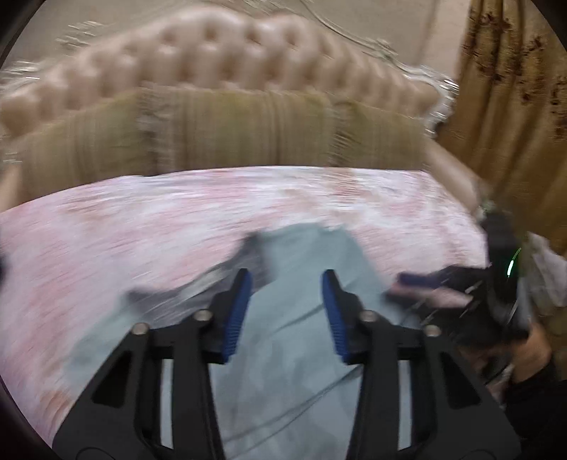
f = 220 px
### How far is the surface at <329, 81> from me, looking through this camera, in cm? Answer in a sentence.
The z-distance from the camera to the surface at <329, 81> is 65.7 cm.

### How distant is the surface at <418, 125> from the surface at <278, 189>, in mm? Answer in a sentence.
The direct distance between the surface at <278, 189> and the surface at <418, 125> works out to 846 mm.

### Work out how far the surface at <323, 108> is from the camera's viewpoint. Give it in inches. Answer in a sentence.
In camera coordinates, the surface at <323, 108> has a depth of 22.8 in.

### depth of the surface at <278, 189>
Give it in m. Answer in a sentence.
The surface at <278, 189> appears at a camera distance of 0.314 m.

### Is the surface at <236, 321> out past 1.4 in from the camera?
Yes

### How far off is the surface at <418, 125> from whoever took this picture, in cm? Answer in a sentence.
In camera coordinates, the surface at <418, 125> has a depth of 77.5 cm.

